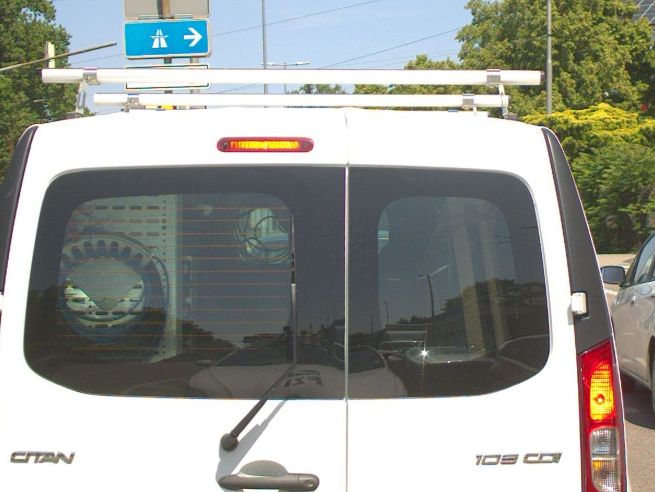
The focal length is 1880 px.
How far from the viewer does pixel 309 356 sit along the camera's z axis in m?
4.38

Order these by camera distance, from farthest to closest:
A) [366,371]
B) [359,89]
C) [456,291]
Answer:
[456,291] → [359,89] → [366,371]

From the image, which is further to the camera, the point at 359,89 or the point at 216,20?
the point at 216,20

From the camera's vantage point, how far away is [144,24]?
1036 inches

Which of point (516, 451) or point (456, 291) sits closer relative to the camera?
point (516, 451)

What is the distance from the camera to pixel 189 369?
15.9ft

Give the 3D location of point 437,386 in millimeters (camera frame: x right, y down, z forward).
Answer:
(259, 327, 4430)

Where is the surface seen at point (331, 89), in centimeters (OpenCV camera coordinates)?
(1, -39, 468)

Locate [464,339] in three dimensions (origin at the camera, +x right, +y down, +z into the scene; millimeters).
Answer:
(363, 247, 5001)

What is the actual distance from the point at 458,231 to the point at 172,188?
780mm

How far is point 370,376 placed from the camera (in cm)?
435

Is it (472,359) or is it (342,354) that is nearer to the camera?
(342,354)

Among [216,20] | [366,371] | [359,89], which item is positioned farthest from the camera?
[216,20]

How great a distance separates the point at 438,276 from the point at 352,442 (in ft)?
2.75

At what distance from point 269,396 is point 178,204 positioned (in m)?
0.52

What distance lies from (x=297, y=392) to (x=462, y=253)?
81 cm

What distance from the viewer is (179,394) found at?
4.41m

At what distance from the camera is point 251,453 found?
171 inches

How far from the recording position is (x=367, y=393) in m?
4.40

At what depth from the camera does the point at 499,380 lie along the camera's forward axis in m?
4.68

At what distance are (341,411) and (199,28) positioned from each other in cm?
2216

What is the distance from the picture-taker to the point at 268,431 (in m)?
4.35

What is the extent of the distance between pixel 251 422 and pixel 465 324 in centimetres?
79
